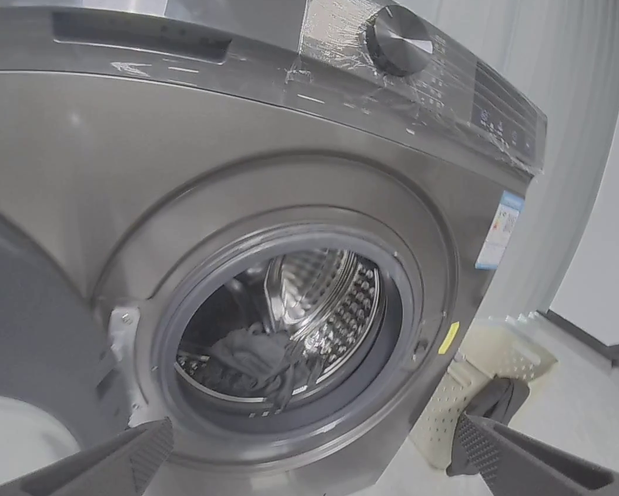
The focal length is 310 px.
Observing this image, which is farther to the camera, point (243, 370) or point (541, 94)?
point (541, 94)

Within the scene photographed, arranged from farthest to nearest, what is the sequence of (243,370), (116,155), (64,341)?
(243,370)
(116,155)
(64,341)

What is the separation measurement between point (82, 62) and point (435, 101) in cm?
28.5

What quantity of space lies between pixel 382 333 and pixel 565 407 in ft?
4.48

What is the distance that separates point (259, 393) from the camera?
1.454 ft

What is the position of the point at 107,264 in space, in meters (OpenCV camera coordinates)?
(-0.160, 0.011, 0.215)

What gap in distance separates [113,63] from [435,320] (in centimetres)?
46.2

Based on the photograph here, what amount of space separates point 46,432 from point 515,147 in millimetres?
511

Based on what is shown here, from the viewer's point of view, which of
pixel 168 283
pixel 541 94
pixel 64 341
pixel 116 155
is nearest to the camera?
pixel 64 341

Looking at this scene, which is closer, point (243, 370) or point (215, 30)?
point (215, 30)

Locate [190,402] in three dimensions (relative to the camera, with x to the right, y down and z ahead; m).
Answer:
(-0.142, 0.182, 0.322)

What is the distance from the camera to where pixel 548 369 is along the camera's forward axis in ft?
2.27

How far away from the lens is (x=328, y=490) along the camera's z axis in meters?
0.51

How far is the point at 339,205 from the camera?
0.938 feet

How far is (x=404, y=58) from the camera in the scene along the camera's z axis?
22.0 centimetres

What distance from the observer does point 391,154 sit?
271mm

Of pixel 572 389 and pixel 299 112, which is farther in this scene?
pixel 572 389

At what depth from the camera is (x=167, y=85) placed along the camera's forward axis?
0.18 metres

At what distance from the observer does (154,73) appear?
0.18 meters

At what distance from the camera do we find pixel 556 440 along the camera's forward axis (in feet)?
2.72

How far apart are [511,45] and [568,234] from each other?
140.3cm

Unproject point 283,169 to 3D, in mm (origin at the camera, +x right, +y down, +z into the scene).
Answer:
(-22, -65, 250)

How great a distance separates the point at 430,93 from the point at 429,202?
11.4cm
